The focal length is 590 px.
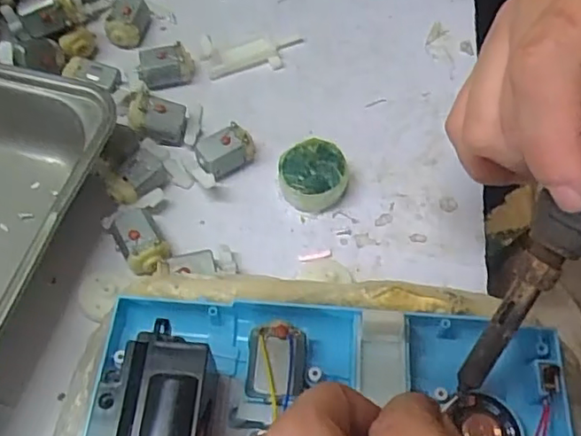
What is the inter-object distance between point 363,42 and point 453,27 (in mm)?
55

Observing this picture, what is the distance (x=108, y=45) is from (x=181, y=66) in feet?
0.177

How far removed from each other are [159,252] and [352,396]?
0.120m

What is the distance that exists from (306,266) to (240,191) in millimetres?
53

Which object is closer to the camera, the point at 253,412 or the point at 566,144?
the point at 566,144

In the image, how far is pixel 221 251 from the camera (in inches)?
10.64

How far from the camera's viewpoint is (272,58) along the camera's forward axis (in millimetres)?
337

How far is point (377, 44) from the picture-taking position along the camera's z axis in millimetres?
350

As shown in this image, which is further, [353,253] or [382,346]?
[353,253]

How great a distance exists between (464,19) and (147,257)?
0.775 ft

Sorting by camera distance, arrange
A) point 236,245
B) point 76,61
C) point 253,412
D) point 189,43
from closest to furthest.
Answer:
1. point 253,412
2. point 236,245
3. point 76,61
4. point 189,43

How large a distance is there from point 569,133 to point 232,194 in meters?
0.171

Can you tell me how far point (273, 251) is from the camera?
27.9cm

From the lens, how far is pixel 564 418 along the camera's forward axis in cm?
20.4

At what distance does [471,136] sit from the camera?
202 millimetres

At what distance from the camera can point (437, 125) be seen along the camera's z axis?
319mm

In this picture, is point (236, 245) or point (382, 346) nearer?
point (382, 346)

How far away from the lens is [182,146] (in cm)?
30.4

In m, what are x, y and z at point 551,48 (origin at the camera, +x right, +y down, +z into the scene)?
(0.068, -0.045, 0.156)

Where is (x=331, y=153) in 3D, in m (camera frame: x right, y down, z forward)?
(0.020, -0.031, 0.289)

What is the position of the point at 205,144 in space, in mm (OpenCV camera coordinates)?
(-42, -36, 291)

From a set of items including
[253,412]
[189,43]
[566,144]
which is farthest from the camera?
[189,43]

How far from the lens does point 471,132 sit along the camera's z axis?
20.2 centimetres
